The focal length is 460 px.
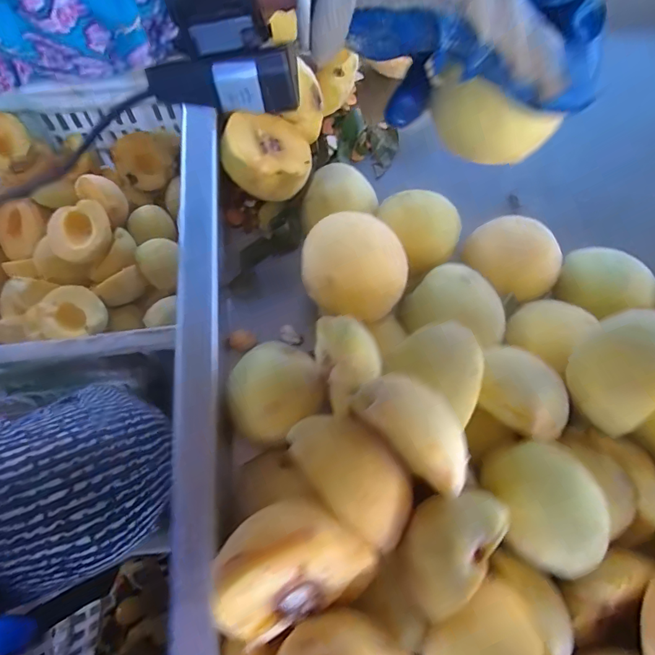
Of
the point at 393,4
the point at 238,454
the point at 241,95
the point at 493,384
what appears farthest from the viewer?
the point at 238,454

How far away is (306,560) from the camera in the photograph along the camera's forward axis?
194 mm

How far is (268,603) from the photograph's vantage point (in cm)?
20.4

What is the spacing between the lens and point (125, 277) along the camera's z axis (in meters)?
0.507

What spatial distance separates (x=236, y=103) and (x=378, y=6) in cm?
8.3

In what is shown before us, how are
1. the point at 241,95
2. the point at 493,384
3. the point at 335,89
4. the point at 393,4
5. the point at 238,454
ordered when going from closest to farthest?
the point at 393,4 < the point at 241,95 < the point at 493,384 < the point at 238,454 < the point at 335,89

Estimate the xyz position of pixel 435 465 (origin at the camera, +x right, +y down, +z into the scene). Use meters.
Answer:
(0.045, 0.057, 0.191)

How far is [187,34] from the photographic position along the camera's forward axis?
0.668ft

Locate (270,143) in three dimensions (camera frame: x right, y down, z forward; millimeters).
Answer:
(-40, -128, 319)

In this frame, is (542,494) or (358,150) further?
(358,150)

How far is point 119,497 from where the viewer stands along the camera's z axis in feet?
0.863

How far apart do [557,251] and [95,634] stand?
604 mm

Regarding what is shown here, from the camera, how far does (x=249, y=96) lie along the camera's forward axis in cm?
22.5

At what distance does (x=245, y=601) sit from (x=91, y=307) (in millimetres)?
387

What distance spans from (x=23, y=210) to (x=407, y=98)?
534 mm

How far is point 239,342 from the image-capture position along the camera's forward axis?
307 millimetres

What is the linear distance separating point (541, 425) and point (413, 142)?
24.9 cm

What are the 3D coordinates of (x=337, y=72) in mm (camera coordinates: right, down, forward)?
(8, -189, 342)

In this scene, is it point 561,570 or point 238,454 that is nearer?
point 561,570

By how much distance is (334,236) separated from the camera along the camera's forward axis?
0.289 metres

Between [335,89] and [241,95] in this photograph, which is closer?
[241,95]

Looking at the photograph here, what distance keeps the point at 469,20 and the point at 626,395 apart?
192 mm

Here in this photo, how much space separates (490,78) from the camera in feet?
0.624
